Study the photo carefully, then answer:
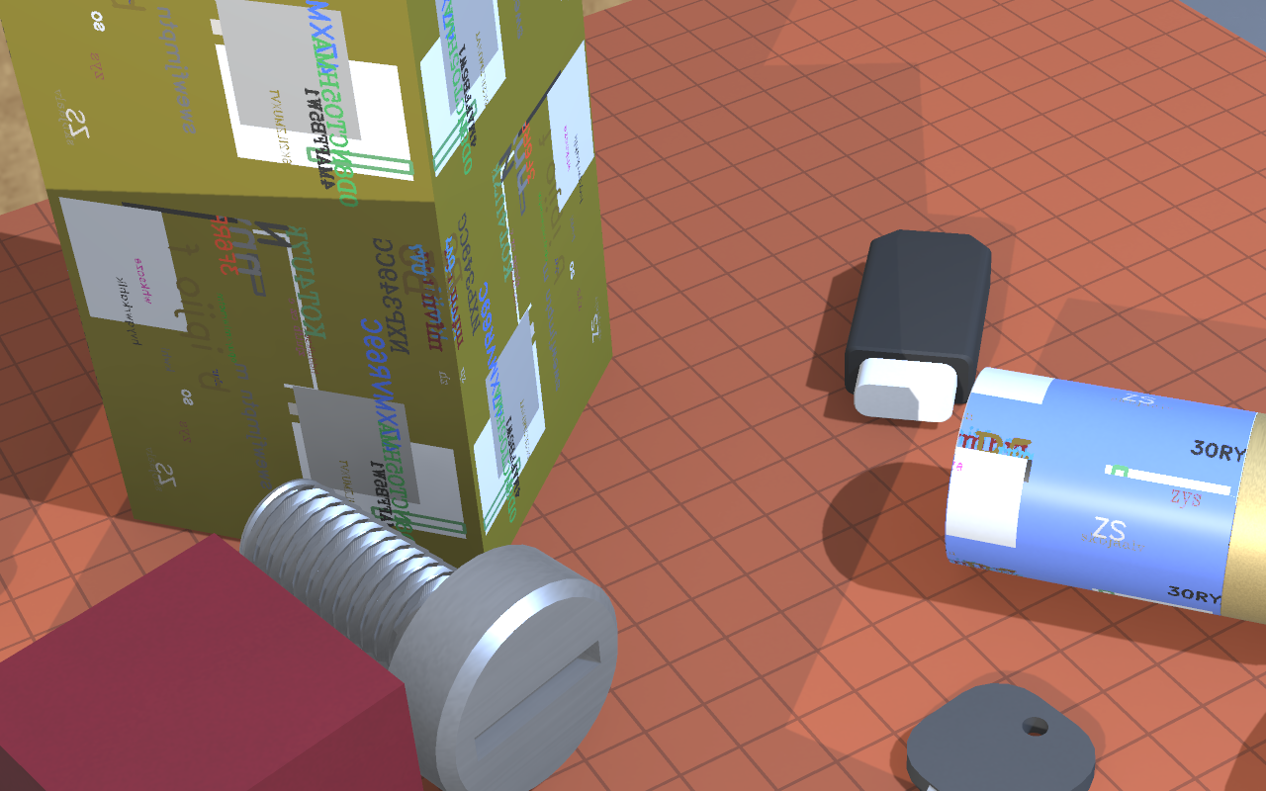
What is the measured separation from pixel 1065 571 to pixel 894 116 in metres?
0.16

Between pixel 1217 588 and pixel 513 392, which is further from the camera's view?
pixel 513 392

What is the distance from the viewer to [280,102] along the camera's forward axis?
0.34 metres

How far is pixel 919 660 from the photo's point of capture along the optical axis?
0.37 m

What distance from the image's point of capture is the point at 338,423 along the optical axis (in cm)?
37.4

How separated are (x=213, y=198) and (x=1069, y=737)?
0.508 ft

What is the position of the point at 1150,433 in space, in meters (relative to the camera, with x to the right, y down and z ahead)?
(0.081, 0.006, 0.358)

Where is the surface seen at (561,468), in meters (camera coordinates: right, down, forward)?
(-0.013, 0.013, 0.411)

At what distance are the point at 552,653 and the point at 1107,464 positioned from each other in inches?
3.62

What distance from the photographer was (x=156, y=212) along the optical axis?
358 millimetres

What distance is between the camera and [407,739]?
12.40 inches

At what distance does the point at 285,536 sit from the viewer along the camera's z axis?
362 mm

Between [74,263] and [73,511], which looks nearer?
[74,263]

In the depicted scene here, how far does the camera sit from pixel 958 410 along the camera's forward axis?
16.39 inches

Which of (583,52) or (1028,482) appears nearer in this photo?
(1028,482)

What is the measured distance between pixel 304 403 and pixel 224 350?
0.02m

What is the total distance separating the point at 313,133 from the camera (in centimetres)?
33.8
